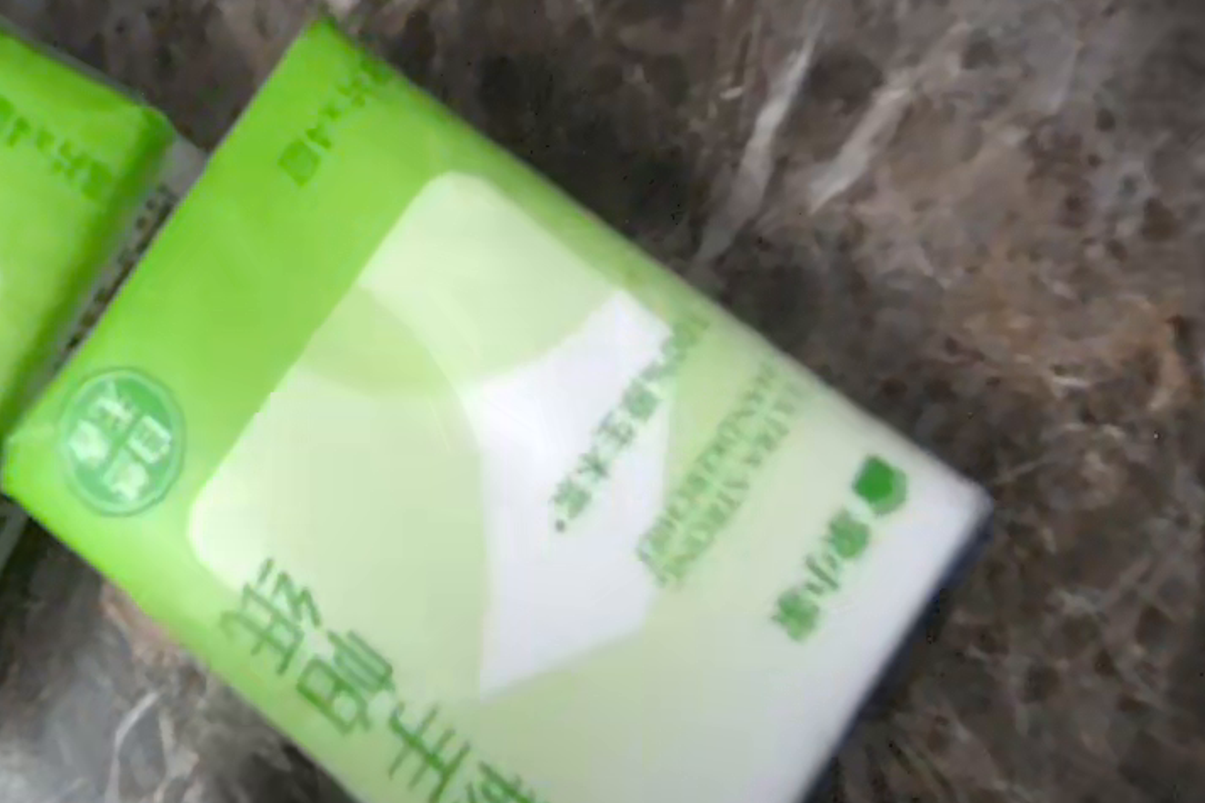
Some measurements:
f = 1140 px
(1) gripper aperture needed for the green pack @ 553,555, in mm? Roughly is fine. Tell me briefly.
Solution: roughly 49 millimetres
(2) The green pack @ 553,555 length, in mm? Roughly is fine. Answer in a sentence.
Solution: My estimate is 70 millimetres.
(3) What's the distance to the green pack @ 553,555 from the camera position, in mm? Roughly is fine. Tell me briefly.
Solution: Roughly 95 millimetres from the viewpoint.
